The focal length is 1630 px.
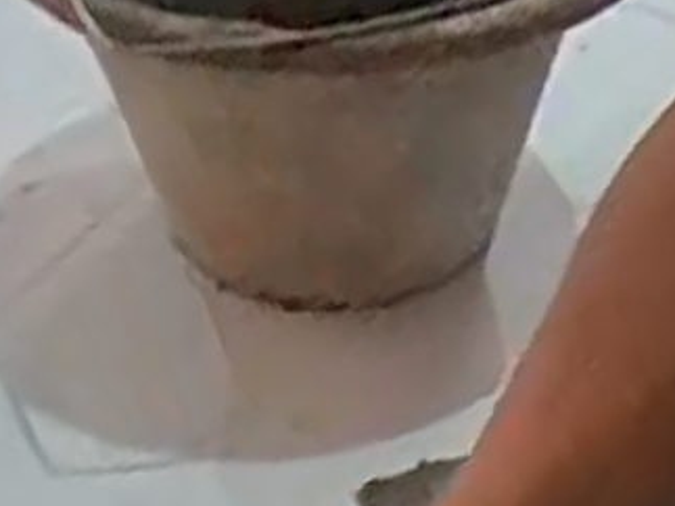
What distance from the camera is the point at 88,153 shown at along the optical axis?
80.5cm

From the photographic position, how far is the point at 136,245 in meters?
0.75

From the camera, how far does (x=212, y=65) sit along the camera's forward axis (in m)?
0.57

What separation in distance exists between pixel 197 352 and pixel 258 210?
0.260ft

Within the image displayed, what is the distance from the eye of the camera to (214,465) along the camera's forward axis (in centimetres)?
64.4

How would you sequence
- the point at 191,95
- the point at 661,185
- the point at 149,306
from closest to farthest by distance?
the point at 661,185
the point at 191,95
the point at 149,306

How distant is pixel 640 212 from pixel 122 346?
14.65 inches

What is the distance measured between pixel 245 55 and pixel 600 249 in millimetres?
242

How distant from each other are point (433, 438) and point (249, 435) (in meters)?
0.08

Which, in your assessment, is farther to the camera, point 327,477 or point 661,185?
point 327,477

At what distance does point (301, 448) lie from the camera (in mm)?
672

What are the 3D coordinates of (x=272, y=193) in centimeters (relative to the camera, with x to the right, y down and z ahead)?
(-2.6, -2.4, 65.1)

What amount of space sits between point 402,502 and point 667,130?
28.1 centimetres

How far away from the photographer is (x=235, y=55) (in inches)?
22.75

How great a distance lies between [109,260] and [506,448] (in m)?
0.40

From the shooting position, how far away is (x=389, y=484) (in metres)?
0.62

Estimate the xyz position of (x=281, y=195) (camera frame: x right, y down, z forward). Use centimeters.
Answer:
(-2.2, -2.3, 65.4)

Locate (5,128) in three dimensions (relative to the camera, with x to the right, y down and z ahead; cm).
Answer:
(-18.7, -7.0, 93.4)

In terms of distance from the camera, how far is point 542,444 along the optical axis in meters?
0.37

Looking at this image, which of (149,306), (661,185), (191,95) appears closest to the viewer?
(661,185)

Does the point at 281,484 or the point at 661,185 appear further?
the point at 281,484

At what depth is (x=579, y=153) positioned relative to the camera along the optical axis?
1140mm

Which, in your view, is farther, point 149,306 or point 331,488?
point 149,306
